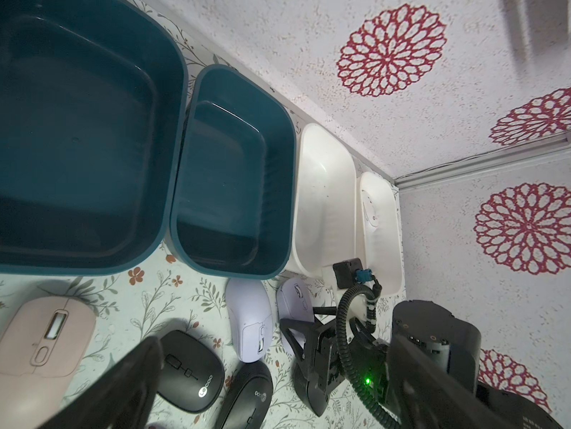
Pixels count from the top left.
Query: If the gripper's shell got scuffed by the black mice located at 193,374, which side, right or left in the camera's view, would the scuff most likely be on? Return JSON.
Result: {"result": "left"}
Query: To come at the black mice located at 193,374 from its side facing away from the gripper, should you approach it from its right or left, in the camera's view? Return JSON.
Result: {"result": "left"}
